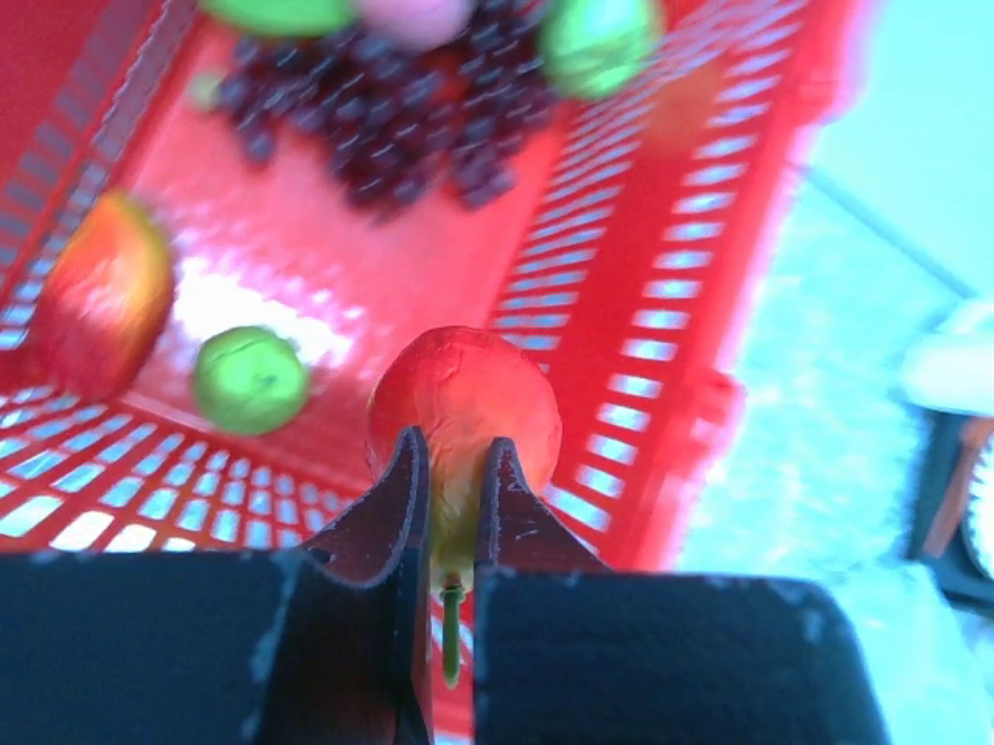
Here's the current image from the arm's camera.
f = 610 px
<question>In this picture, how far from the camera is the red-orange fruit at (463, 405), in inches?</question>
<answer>5.6in.</answer>
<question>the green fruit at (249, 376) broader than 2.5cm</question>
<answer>Yes.</answer>
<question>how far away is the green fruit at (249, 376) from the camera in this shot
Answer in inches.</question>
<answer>13.3in.</answer>
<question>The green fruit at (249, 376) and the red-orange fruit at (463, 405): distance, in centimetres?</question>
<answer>23.5cm.</answer>
